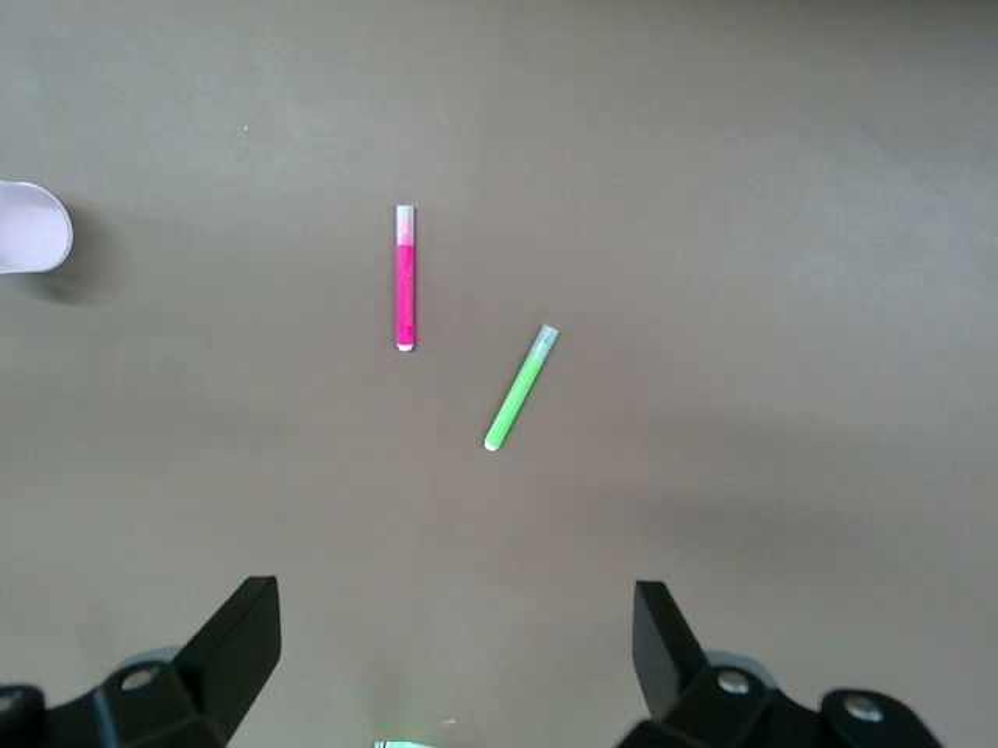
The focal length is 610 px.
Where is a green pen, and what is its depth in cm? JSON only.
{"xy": [541, 346], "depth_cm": 56.2}
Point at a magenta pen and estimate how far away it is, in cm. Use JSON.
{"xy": [403, 211], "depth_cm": 54.0}
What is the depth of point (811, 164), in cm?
52.8
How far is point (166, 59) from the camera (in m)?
0.53
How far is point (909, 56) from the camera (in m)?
0.51
